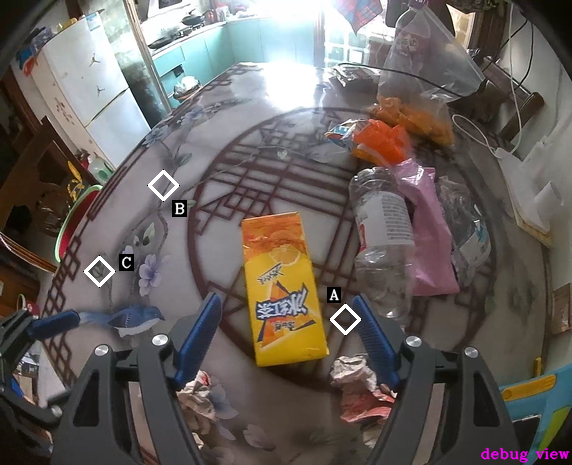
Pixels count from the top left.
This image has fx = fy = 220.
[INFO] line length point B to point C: 166mm
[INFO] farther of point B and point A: point B
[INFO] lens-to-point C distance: 234mm
